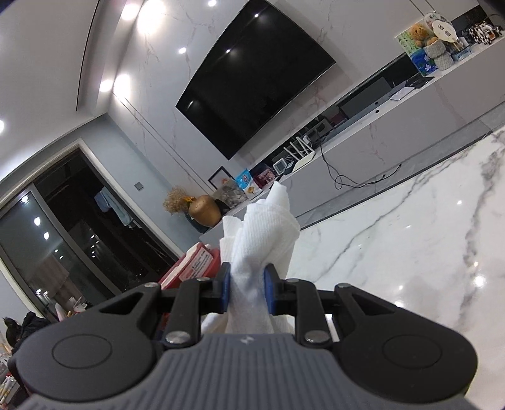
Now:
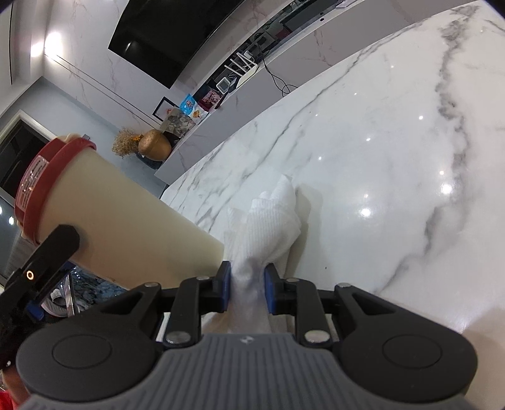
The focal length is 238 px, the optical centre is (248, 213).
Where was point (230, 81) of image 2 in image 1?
[287, 163]
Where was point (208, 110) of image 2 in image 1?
[263, 188]
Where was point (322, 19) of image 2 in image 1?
[377, 111]
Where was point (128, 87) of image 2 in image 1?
[188, 149]
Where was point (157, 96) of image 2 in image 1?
[215, 164]
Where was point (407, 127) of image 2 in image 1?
[439, 269]
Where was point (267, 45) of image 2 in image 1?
[325, 132]
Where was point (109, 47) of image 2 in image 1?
[177, 106]
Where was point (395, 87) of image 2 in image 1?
[437, 230]
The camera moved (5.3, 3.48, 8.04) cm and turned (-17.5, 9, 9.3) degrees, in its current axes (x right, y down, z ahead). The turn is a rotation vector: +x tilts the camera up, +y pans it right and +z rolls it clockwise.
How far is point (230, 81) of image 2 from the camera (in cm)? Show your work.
Match in image 1: (287, 163)
Lens distortion: too large to triangulate
Estimated depth ≈ 164.4 cm
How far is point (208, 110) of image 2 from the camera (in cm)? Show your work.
Match in image 1: (263, 188)
Lens distortion: too large to triangulate
Estimated depth ≈ 189.4 cm
